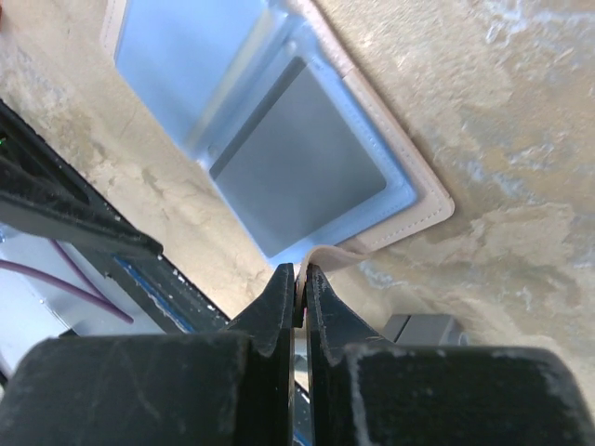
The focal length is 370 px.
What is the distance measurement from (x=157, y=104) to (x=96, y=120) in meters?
0.085

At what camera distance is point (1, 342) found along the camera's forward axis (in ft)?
6.709

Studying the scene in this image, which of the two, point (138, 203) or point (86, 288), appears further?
point (86, 288)

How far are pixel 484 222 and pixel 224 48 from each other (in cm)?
11.7

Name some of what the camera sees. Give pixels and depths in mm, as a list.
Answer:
- greyish card (297,167): 154 mm
- thin pale strip (327,253): 142 mm
- card holder (186,56): 159 mm

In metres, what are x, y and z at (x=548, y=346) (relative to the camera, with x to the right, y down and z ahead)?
(0.088, 0.042, 0.130)

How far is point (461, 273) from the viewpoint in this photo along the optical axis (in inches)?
5.38

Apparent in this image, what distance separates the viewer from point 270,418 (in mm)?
61

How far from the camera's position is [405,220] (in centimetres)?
13.6

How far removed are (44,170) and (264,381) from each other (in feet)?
1.196

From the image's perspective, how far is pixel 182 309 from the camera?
1.034 ft

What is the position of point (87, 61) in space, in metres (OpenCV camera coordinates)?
(-0.128, -0.099, 0.213)

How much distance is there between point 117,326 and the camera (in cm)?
46.4

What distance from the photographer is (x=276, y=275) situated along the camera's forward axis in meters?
0.127

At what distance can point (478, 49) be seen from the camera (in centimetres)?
9.8

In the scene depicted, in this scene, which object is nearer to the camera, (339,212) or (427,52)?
(427,52)

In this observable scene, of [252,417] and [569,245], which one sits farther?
[569,245]
